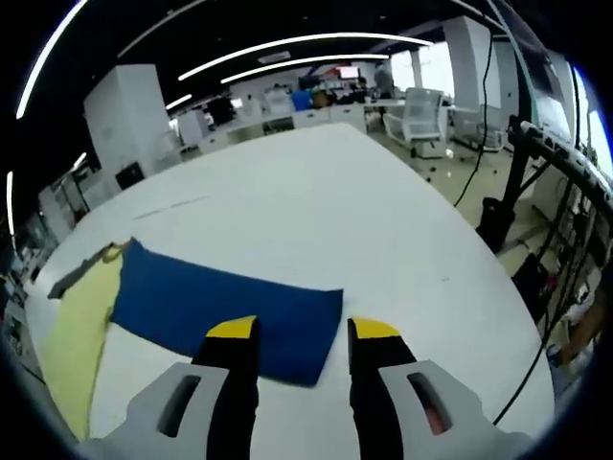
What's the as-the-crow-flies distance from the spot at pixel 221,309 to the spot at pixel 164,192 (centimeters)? 62
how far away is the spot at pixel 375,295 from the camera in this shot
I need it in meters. 0.16
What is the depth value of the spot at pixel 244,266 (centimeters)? 23
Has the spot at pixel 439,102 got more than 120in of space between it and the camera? no
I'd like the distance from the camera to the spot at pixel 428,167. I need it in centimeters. 197
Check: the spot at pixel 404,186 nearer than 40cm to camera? yes
